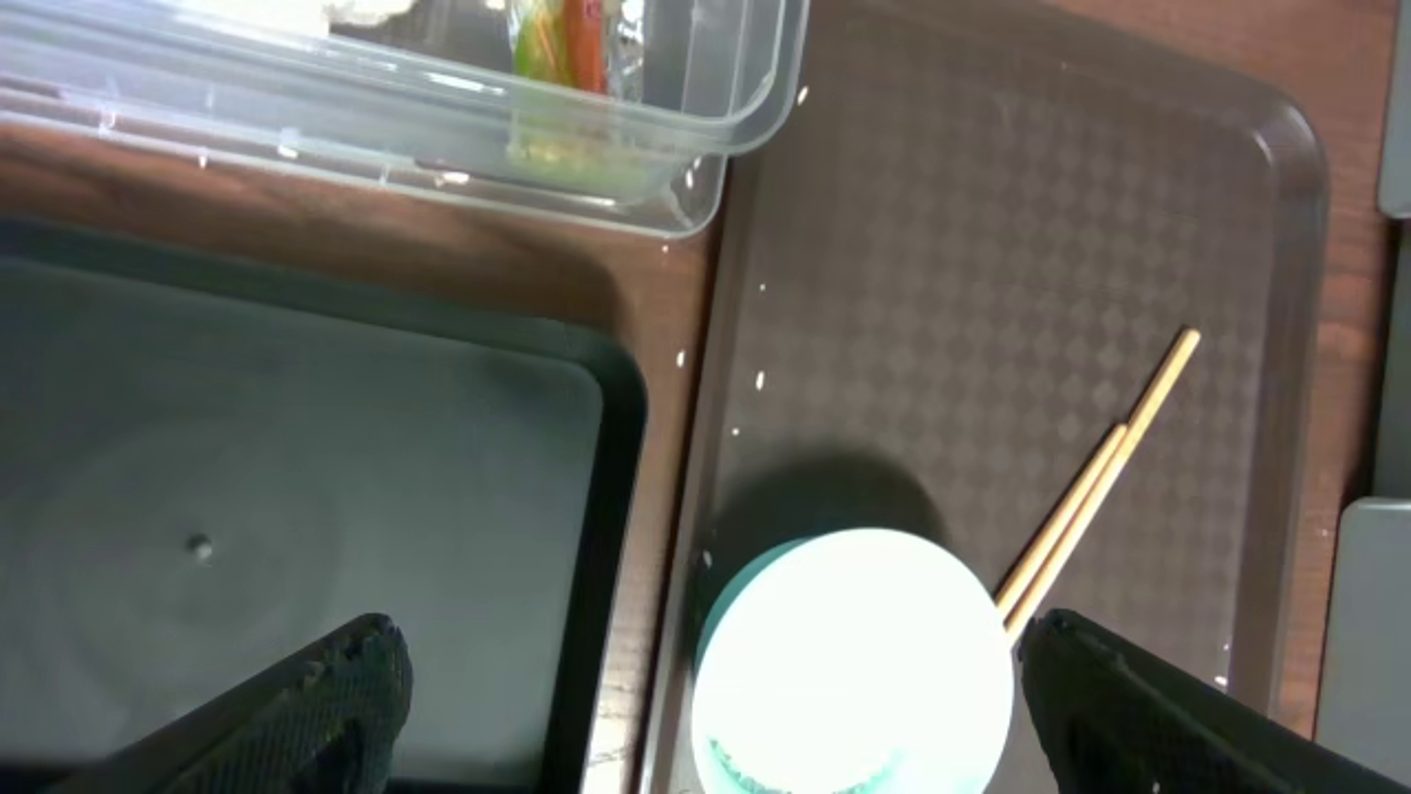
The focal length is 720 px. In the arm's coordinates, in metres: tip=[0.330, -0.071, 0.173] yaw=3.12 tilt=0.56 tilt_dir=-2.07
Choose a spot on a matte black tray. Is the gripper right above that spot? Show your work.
Matte black tray: pixel (1030, 195)
Where the gripper would land: (576, 504)
Offset right in the picture: about 0.198 m
Offset up in the picture: about 0.134 m
Picture right, in the arm's axes = (cos(yaw), sin(yaw)) = (cos(3.12), sin(3.12)) = (-1.000, 0.022)
Picture up, in the arm's axes = (-sin(yaw), cos(yaw)) = (-0.022, -1.000)
Move = offset right * picture right + offset up * picture up = 0.198 * (-1.000, 0.022) + 0.134 * (-0.022, -1.000) = (-0.201, -0.130) m
New position = tip + move = (0.330, -0.071) + (-0.201, -0.130) = (0.129, -0.201) m
Length of the move = sqrt((-0.201)^2 + (-0.130)^2) = 0.239 m
Lined up (within 0.02 m)? 0.239 >= 0.02, so no
